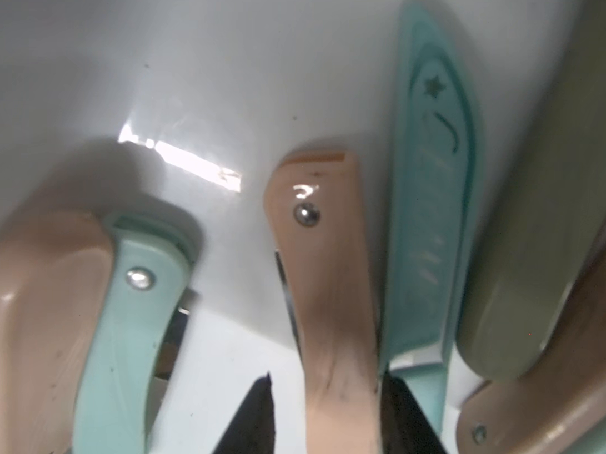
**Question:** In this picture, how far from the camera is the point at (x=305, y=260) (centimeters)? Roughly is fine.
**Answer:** About 9 centimeters.

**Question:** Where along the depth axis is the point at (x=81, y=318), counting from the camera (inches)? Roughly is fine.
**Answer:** Close to 4 inches.

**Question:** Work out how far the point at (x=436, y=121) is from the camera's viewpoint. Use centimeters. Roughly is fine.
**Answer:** Depth: 7 centimeters.

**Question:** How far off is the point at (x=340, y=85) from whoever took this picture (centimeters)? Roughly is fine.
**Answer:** The point at (x=340, y=85) sits about 7 centimeters away.

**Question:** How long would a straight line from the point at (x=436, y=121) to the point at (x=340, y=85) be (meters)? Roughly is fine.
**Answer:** Somewhere around 0.02 meters.

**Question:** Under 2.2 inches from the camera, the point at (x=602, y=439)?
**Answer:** no

